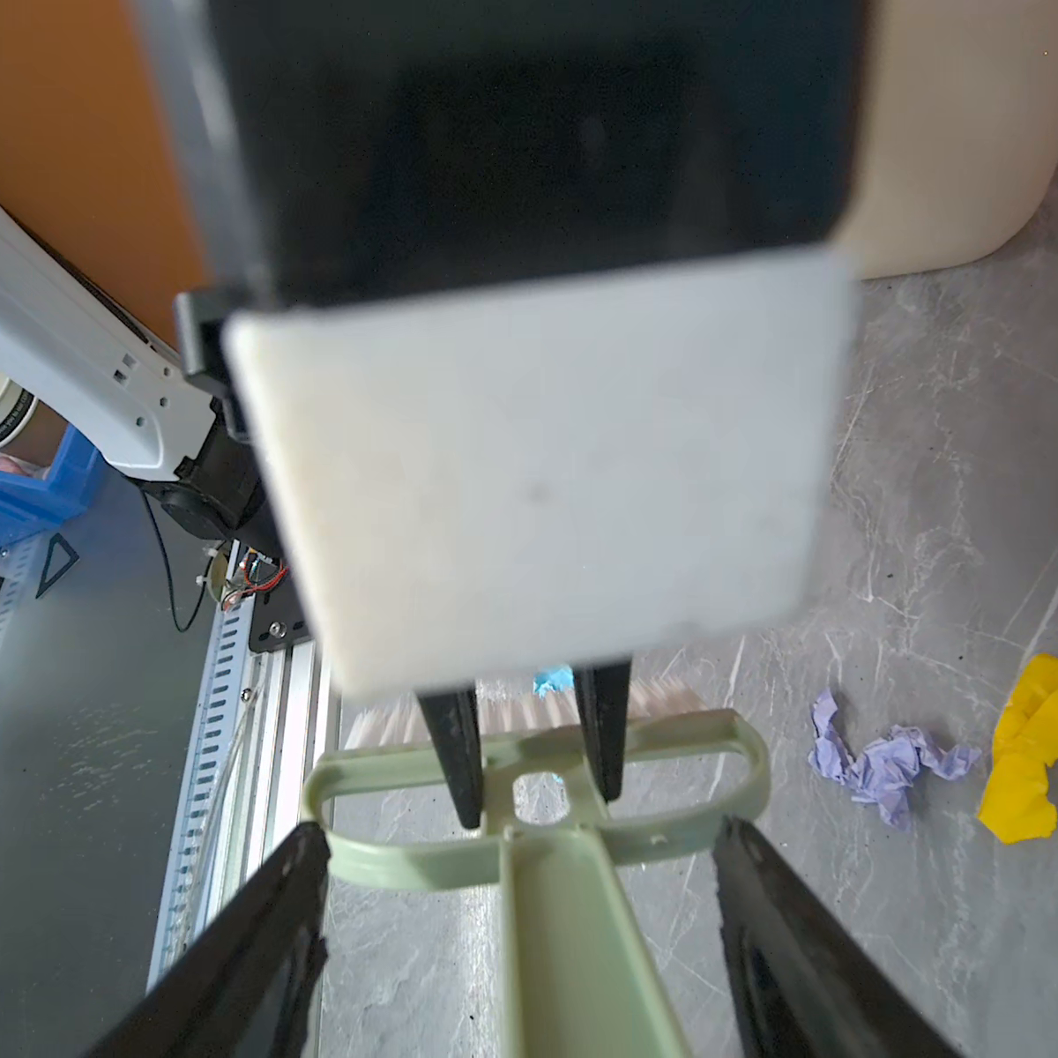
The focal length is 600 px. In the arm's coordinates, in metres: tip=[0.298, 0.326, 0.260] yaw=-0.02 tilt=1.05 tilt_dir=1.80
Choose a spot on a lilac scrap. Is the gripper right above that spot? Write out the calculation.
Lilac scrap: pixel (878, 777)
Spot straight below the gripper: (534, 853)
Gap right in the picture ≈ 0.081 m
Gap up in the picture ≈ 0.036 m
Picture right, in the arm's axes = (cos(yaw), sin(yaw)) = (cos(-0.02), sin(-0.02)) = (1.000, -0.020)
Picture up, in the arm's axes = (-sin(yaw), cos(yaw)) = (0.020, 1.000)
Move = gap right × picture right + gap up × picture up = 0.081 × (1.000, -0.020) + 0.036 × (0.020, 1.000) = (0.082, 0.034) m
Target = tip + move = (0.298, 0.326) + (0.082, 0.034) = (0.380, 0.360) m
Length of the move = √(0.082² + 0.034²) = 0.089 m
Lined up (within 0.02 m)? 0.089 ≥ 0.02, so no
